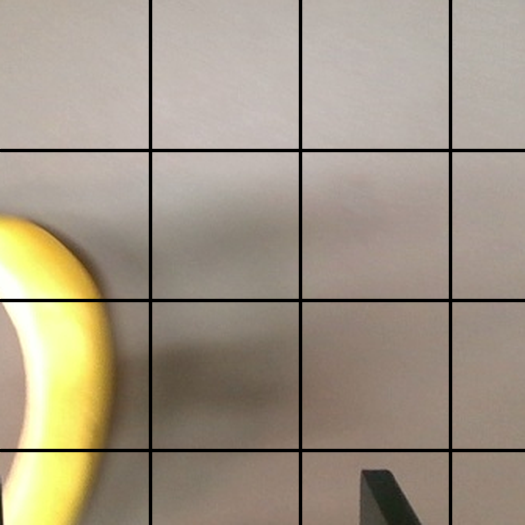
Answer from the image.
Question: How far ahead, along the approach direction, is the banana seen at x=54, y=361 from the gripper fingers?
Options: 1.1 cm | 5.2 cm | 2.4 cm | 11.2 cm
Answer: 11.2 cm

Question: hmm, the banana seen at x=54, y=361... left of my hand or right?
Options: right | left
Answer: left

